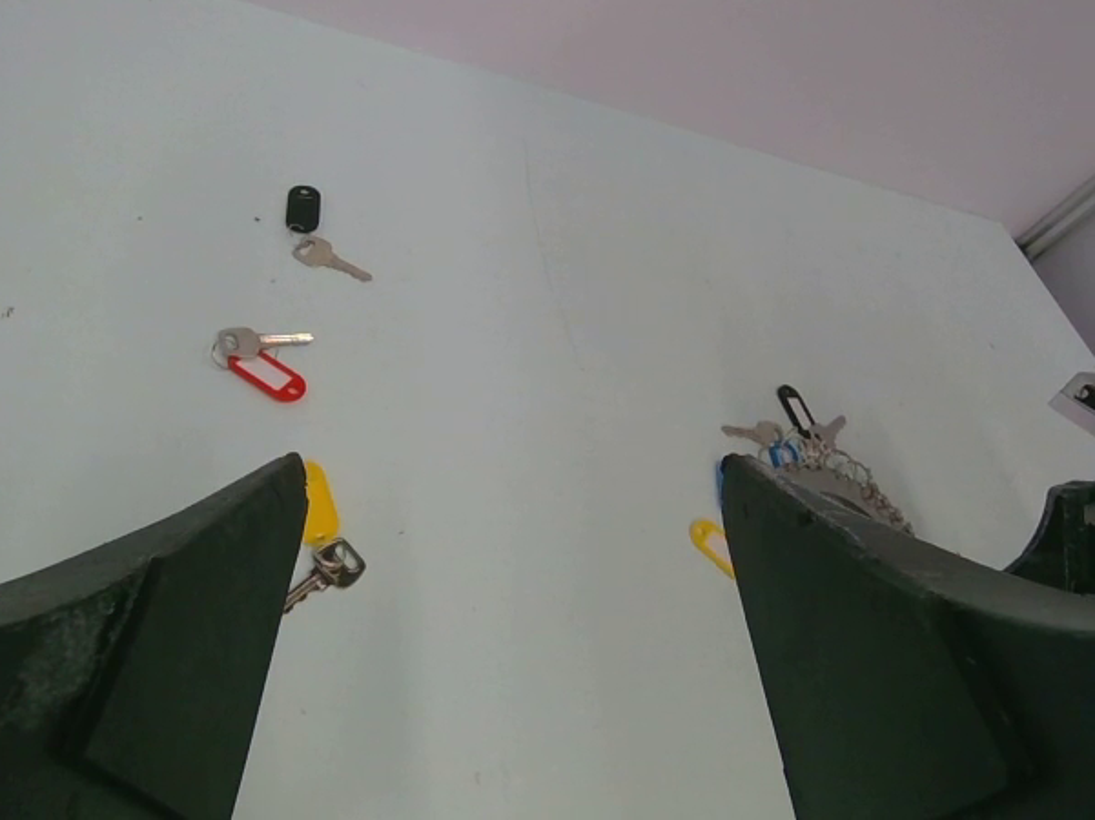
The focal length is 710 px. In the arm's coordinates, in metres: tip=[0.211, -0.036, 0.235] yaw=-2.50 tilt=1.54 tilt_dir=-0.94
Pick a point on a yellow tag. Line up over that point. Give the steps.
Yellow tag: pixel (319, 533)
Going straight down, the gripper lands at: (346, 723)
Gap right in the image ≈ -0.027 m
Gap up in the image ≈ 0.089 m
Image right, in the arm's axes = (cos(yaw), sin(yaw)) = (cos(-2.50), sin(-2.50)) = (-0.801, -0.598)
Image up, in the arm's axes = (-sin(yaw), cos(yaw)) = (0.598, -0.801)
Move = gap right × image right + gap up × image up = -0.027 × (-0.801, -0.598) + 0.089 × (0.598, -0.801) = (0.075, -0.055) m
Goal = tip + move = (0.211, -0.036) + (0.075, -0.055) = (0.286, -0.091) m
Length of the move = √(0.075² + (-0.055)²) = 0.093 m
Lined up already (within 0.02 m)? 0.093 ≥ 0.02, so no
